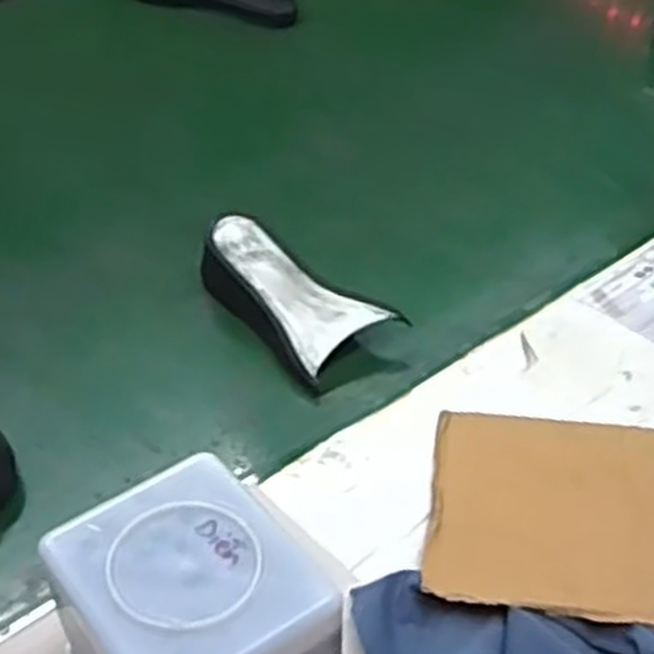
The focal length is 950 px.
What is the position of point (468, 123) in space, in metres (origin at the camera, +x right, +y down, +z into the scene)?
(0.130, -0.185, 0.967)

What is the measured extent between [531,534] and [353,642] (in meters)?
0.120

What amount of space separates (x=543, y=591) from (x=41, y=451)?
328mm

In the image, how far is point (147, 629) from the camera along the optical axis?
365 millimetres

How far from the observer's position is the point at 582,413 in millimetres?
611

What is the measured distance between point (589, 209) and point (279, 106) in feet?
0.991

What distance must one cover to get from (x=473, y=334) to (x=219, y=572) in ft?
1.184

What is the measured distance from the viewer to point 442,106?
98.9 centimetres

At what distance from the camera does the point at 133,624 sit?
366 millimetres

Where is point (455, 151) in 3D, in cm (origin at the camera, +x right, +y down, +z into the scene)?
(11.3, -15.2, 91.8)

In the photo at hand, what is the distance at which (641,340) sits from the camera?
665mm

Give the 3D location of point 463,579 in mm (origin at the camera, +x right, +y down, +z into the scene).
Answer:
(71, 133, 488)

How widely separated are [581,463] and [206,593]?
0.275 meters

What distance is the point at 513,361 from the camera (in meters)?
0.650

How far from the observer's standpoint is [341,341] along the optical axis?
66.1cm

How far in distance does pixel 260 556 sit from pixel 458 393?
0.256 m

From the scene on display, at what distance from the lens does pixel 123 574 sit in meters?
0.385

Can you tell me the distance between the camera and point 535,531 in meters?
0.523
